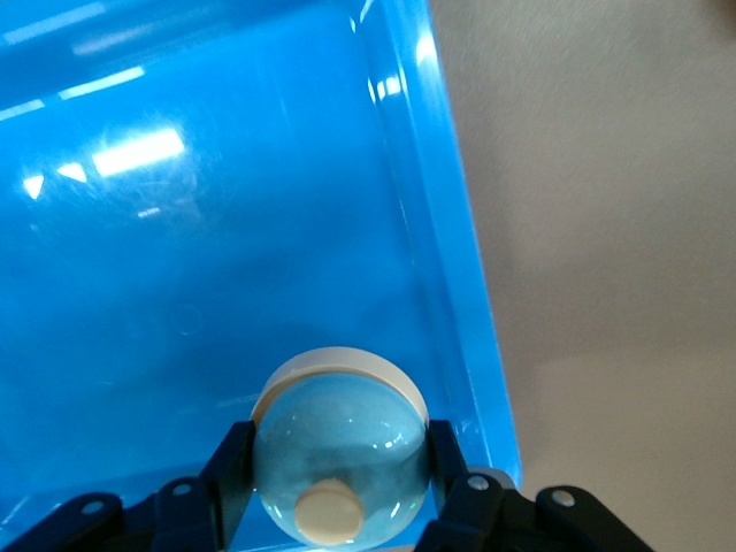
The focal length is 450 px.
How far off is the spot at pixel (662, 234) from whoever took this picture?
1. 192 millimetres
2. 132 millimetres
1.
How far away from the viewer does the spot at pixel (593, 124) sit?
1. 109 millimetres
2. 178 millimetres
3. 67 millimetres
2.
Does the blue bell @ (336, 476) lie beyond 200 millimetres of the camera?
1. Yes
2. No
2.
